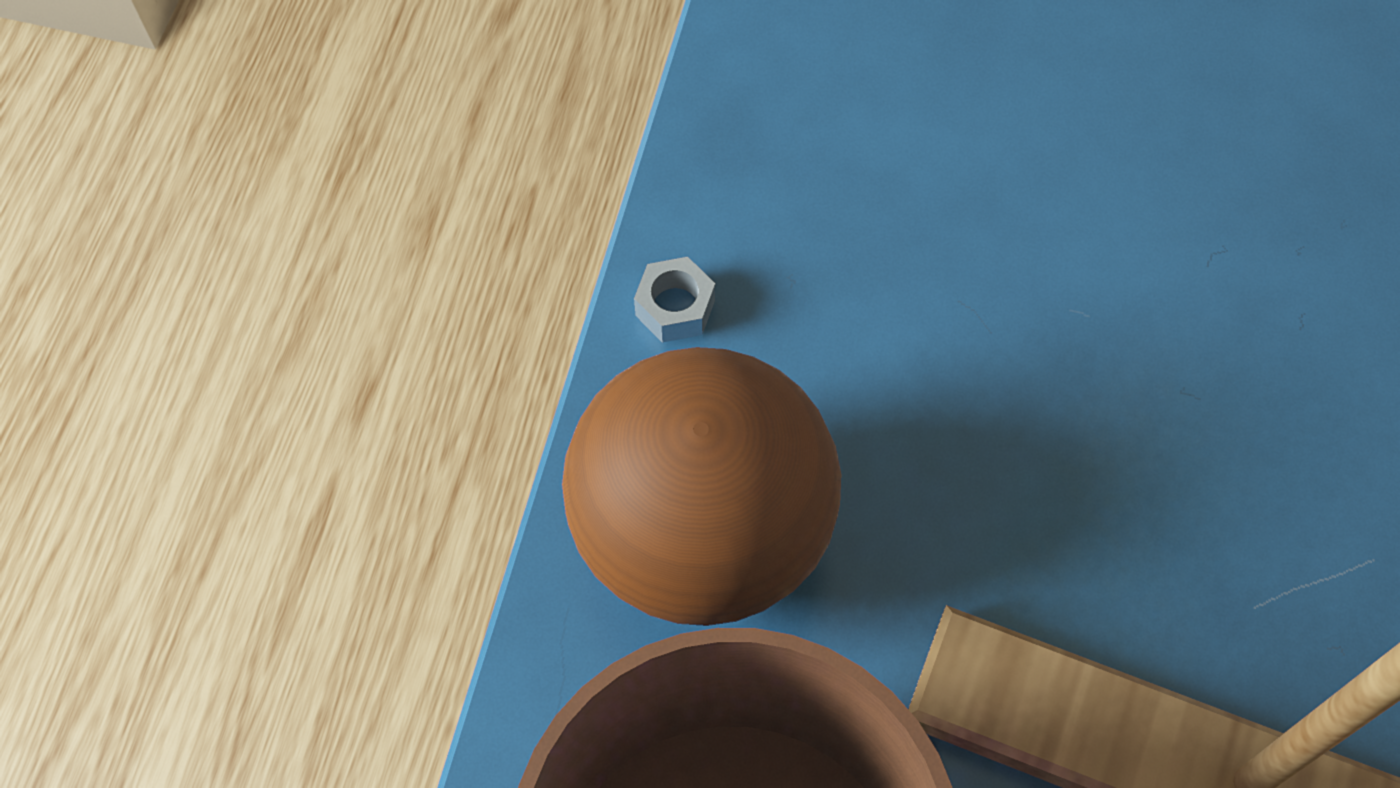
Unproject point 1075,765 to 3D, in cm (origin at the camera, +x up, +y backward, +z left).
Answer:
(-8.8, -39.7, -8.8)

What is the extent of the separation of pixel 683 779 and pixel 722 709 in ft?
0.075

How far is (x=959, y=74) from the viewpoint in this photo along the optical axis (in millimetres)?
495

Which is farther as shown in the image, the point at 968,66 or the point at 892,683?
the point at 968,66

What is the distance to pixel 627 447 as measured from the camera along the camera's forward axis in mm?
377

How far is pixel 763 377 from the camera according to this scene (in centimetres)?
38.9

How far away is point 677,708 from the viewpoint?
386 mm

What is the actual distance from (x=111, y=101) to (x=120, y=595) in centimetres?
45.7

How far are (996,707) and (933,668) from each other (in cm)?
1.7

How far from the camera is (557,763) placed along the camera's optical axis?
0.348 m

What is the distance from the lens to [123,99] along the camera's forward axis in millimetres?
1469

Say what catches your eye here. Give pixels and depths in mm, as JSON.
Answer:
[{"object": "ball", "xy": [701, 486], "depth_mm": 371}]

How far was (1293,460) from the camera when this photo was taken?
44.2cm

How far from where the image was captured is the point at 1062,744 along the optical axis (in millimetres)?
399

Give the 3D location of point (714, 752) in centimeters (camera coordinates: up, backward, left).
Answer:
(-8.7, -40.7, -0.4)

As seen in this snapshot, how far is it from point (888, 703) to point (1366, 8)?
291 mm

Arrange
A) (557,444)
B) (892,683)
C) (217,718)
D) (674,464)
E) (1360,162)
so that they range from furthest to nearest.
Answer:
(217,718) → (1360,162) → (557,444) → (892,683) → (674,464)

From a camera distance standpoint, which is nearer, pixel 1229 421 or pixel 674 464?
pixel 674 464
